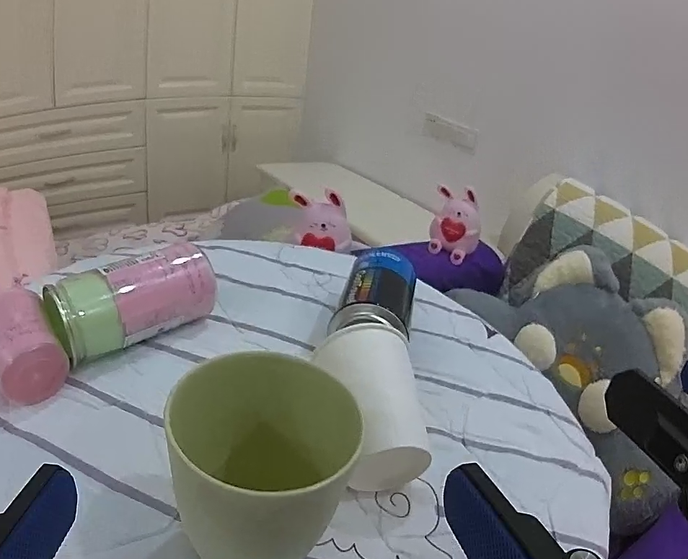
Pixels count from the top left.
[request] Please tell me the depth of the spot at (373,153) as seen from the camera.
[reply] 179.2 cm
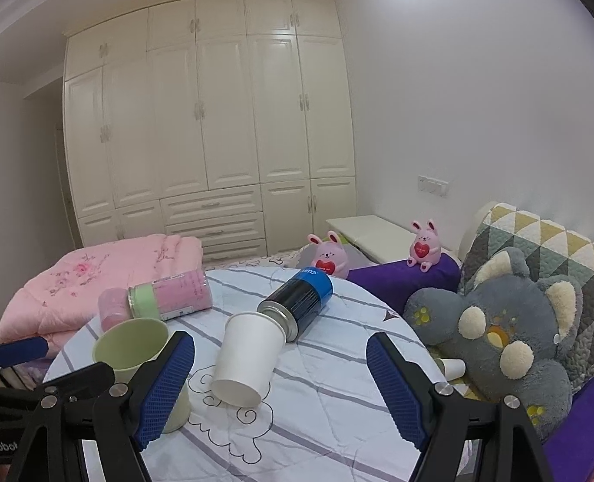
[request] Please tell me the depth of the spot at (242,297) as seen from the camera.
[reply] 44.8 cm
